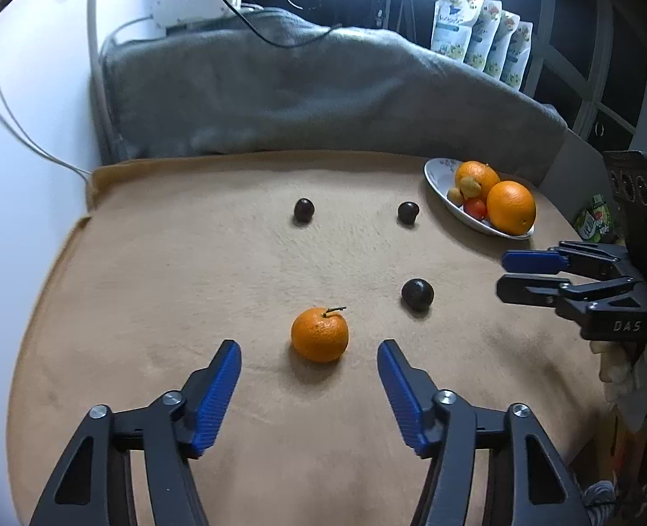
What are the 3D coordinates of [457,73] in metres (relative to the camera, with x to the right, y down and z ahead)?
(0.196, -0.274, 0.281)

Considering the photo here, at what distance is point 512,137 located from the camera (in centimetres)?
36.8

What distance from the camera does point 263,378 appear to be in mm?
159

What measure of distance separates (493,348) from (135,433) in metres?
0.24

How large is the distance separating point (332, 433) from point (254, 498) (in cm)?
6.3

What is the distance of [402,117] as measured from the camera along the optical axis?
31.9cm

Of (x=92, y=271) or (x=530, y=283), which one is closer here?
(x=530, y=283)

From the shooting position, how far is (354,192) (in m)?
0.32

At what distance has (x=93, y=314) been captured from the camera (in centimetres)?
16.2

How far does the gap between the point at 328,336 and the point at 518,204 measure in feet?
0.85

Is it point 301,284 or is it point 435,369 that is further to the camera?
point 301,284

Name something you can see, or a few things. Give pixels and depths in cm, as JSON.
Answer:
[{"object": "tan cloth", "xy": [183, 290], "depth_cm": 19.5}, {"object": "grey blanket", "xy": [315, 92], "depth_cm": 28.4}, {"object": "small orange mandarin", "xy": [319, 334], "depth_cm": 15.6}]

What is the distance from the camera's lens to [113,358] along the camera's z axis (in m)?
0.14

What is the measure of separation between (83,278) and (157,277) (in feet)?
0.29

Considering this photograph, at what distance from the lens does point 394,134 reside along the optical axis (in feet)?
1.11

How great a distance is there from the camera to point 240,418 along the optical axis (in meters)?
0.14

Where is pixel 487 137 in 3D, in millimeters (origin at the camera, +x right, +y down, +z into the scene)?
(286, -219, 368)
